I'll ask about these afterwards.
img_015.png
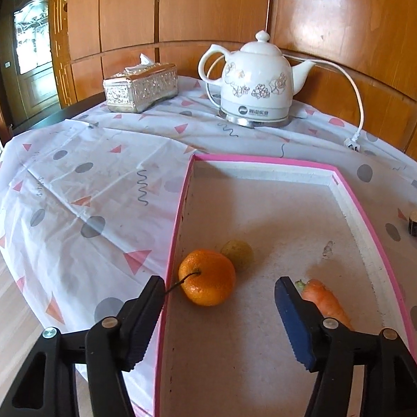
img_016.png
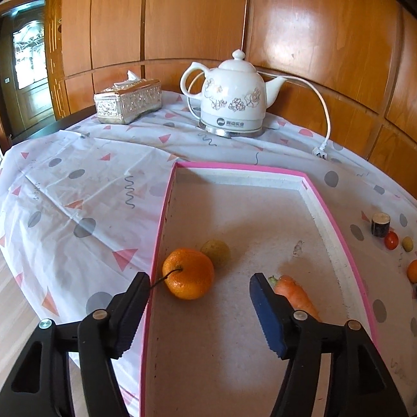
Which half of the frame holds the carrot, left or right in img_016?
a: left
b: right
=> b: right
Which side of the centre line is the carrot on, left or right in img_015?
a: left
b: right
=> b: right
